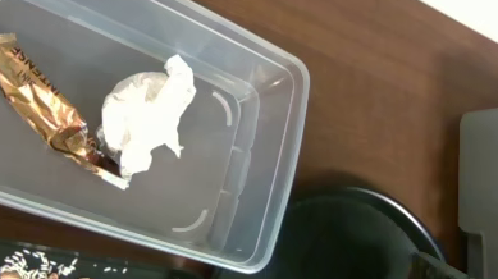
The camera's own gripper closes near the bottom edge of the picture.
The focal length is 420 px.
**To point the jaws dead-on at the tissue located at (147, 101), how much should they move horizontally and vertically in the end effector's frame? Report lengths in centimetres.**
4.9 centimetres to the left; 6.5 centimetres down

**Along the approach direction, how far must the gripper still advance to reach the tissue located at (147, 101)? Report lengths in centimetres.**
26.5 centimetres

